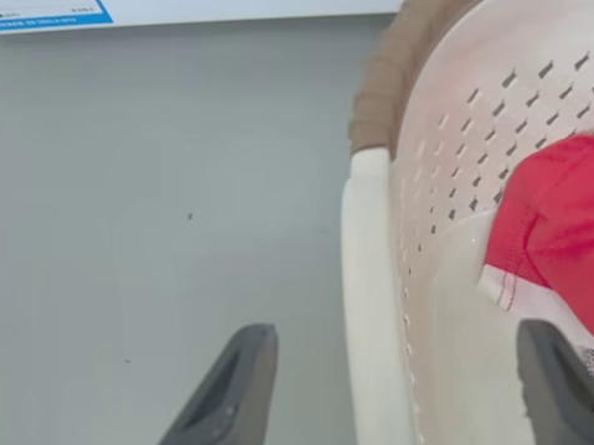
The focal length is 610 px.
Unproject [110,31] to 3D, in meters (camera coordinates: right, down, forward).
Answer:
(-0.090, -0.093, 0.334)

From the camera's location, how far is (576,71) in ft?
0.697

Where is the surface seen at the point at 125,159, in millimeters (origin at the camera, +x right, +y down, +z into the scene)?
(-80, -29, 314)

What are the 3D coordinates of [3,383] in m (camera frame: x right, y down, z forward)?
(-0.129, 0.072, 0.289)

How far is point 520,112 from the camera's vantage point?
222 mm

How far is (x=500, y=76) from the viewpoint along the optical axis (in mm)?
207

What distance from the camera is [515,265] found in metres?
0.245

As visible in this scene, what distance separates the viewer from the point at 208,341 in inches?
11.23

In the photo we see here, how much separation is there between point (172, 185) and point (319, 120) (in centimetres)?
7.6

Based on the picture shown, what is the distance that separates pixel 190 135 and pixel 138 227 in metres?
0.051

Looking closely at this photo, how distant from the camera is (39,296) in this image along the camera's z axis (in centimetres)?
29.9

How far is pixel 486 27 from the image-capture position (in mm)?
190

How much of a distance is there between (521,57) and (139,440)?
221 mm

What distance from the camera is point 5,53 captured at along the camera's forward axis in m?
0.334

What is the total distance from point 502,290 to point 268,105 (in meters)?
0.147

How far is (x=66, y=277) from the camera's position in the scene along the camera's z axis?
11.84 inches
